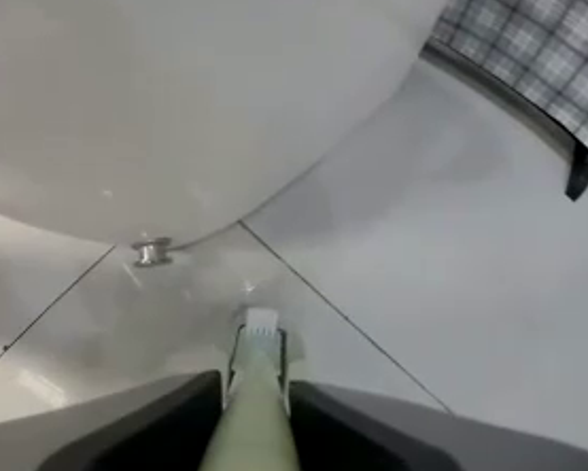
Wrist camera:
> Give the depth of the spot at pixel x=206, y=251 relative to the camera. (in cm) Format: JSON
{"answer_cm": 43.2}
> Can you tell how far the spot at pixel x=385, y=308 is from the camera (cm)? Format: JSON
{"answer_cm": 44.7}
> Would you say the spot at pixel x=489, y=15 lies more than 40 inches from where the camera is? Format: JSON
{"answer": false}
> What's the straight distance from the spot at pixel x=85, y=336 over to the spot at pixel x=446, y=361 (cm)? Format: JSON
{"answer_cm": 50.8}
